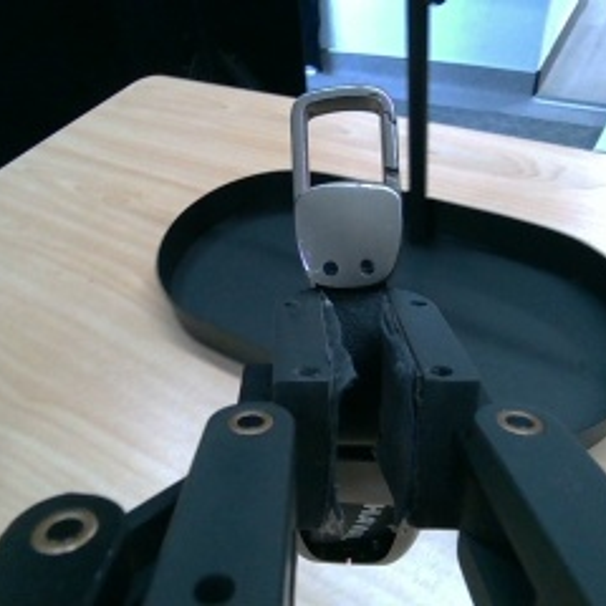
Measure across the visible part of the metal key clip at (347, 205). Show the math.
Actual size ≈ 4.7 cm
Edges: (343, 86), (351, 286)
Apparent size = sqrt((351 - 343)^2 + (286 - 86)^2) = 200 px
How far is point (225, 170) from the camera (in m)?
0.475
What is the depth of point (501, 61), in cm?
177.6
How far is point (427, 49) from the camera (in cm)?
27.6
